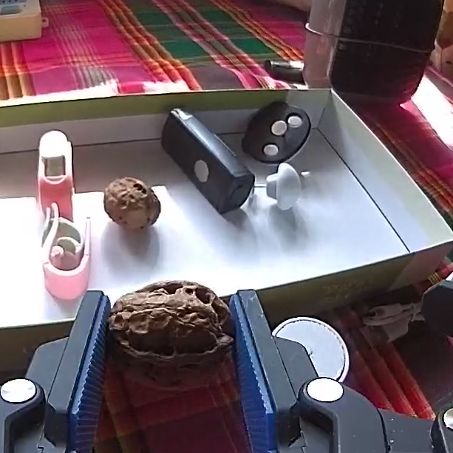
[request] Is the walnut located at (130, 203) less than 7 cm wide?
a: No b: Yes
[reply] b
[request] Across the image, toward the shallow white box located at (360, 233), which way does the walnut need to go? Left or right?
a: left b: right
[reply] b
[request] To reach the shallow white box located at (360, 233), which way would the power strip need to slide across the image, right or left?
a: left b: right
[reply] b
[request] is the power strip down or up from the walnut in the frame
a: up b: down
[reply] a
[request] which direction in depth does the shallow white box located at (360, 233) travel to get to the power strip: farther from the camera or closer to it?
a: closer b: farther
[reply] b
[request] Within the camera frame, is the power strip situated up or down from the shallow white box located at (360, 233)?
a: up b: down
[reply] a
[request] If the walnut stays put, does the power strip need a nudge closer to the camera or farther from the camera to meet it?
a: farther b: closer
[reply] b
